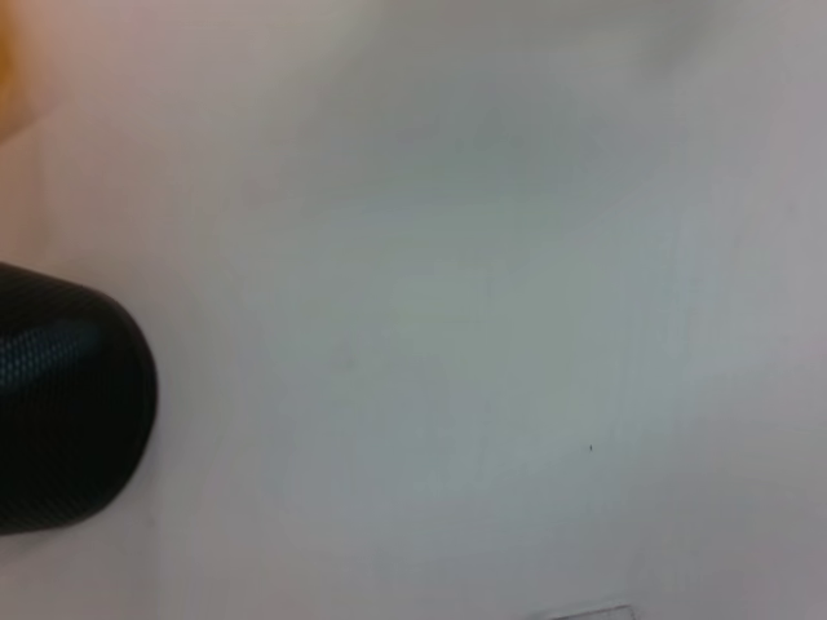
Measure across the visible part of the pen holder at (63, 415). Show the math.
True size ≈ 6.9 cm
Edges: (78, 286), (78, 521)
Size in pixels = 521 - 286 = 235 px
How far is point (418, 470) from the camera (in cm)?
21.6
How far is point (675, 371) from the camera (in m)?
0.20
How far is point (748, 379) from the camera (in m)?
0.20
